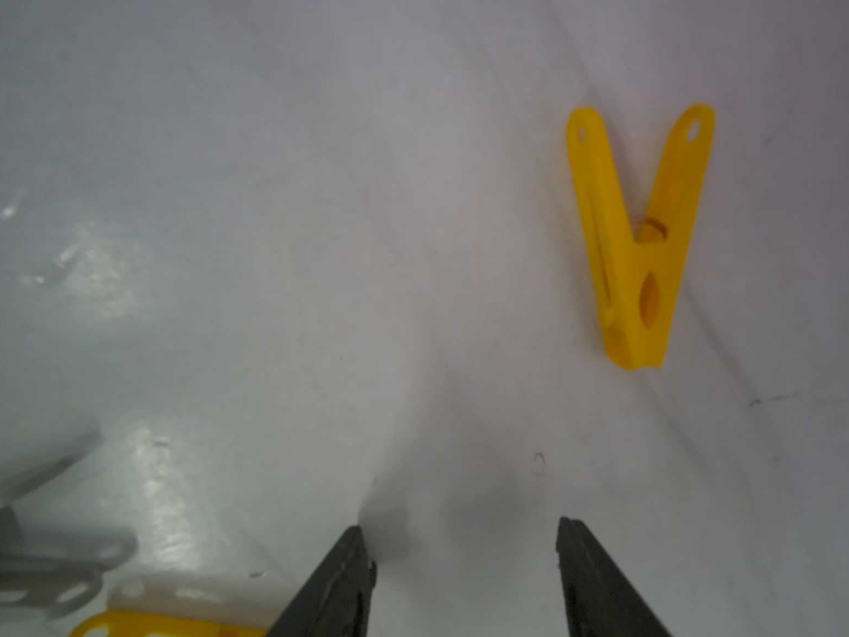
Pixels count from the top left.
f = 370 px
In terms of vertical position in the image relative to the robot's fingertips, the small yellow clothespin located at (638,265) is further up.
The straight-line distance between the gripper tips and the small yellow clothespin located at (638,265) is 7.7 centimetres.
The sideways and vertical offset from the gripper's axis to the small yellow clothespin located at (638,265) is 4.2 centimetres right and 6.3 centimetres up.
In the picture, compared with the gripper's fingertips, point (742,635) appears lower.
